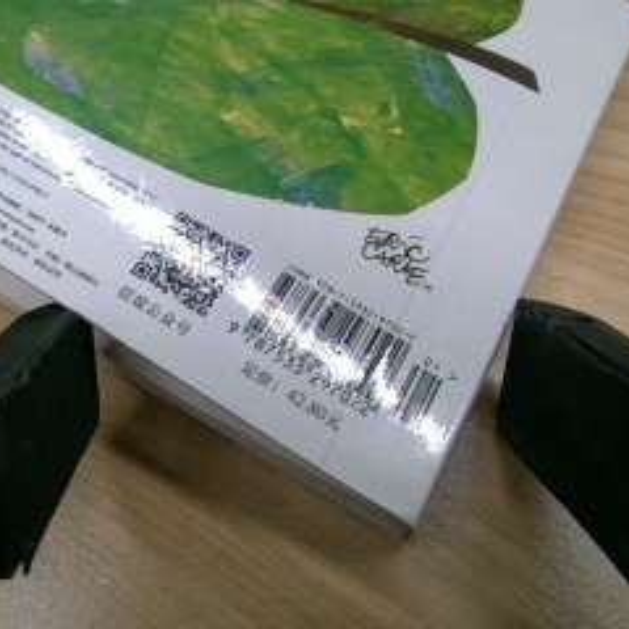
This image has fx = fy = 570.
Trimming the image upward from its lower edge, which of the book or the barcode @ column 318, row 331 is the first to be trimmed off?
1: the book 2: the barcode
2

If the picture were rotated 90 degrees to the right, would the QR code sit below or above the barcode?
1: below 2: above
2

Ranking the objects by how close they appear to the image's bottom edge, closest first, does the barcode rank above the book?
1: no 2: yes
2

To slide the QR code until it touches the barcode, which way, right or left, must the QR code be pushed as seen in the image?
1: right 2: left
1

